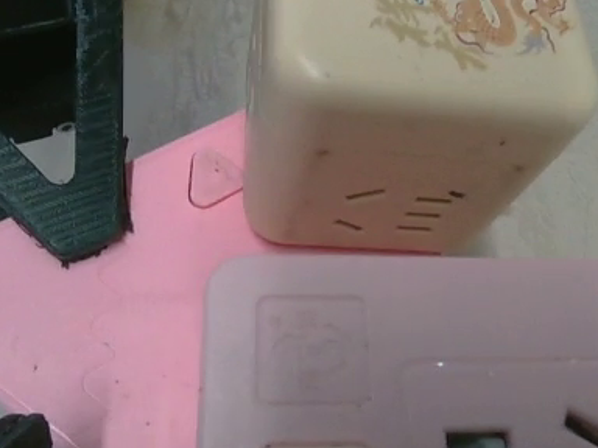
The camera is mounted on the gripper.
The range from the camera to the spot at pixel x=483, y=2 is 10.2 cm.
The camera depth at the spot at pixel x=44, y=366 is 12.3 cm.
For the spot at pixel x=517, y=109 versus the spot at pixel x=56, y=78, closer to the camera is the spot at pixel x=517, y=109.
Looking at the spot at pixel x=5, y=274 and the spot at pixel x=542, y=422, what sits nearer the lens is the spot at pixel x=542, y=422.
Measured in 3D, the distance from the spot at pixel x=542, y=422 to the spot at pixel x=483, y=2 is 7.1 cm.
